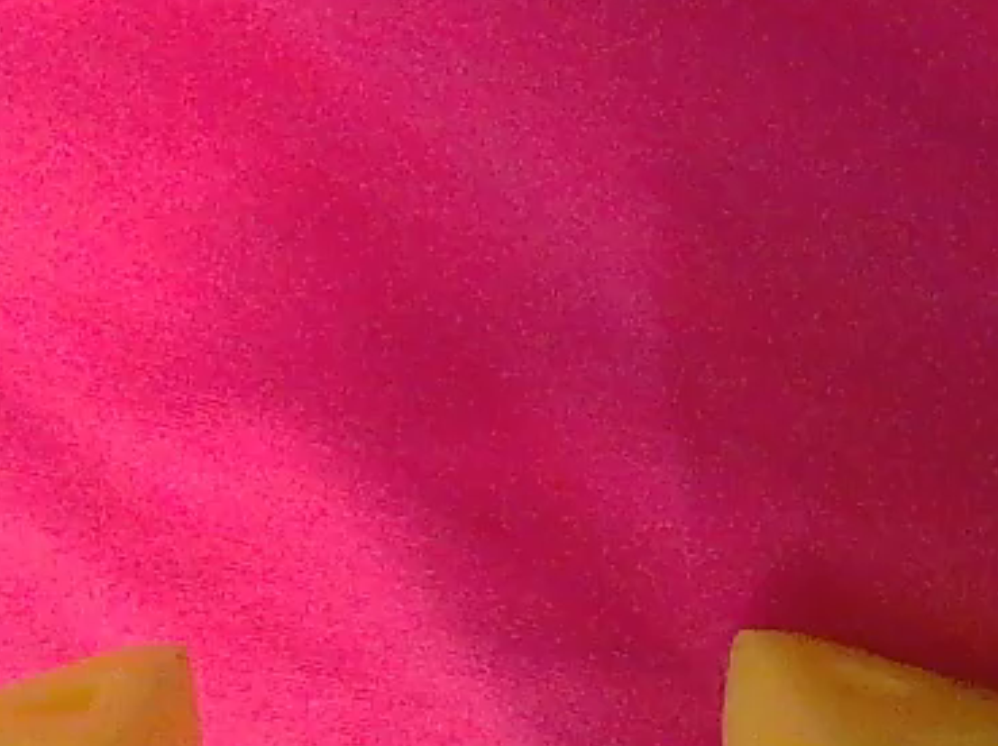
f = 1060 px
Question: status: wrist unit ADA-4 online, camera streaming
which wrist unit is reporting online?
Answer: ADA-4

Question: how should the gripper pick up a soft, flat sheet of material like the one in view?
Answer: pinch a fold gently, then lift slowly

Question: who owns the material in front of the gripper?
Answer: Can't tell who owns it from a photo.

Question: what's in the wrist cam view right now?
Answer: A close-up of bright pink fabric with soft shadows across it, with two yellowish gripper fingertips at the bottom corners.

Question: The cloth @ (396, 128): nearer than 7 cm to the end effector's fingertips? Yes or no?
Answer: yes

